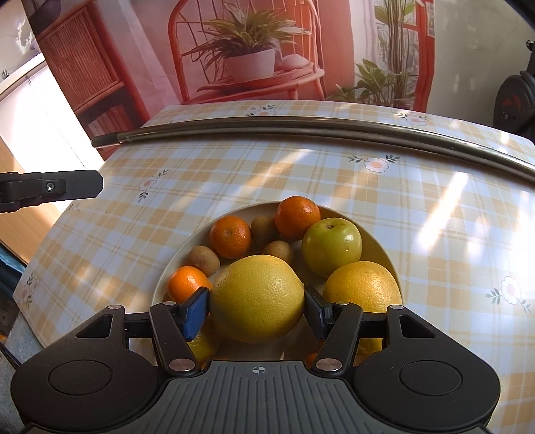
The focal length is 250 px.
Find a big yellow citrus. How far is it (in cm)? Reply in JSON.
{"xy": [257, 297], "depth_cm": 11.1}
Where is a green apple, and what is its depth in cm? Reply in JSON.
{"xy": [331, 247], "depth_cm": 17.1}
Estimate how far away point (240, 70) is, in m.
0.57
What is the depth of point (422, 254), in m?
0.19
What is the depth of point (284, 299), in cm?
11.2
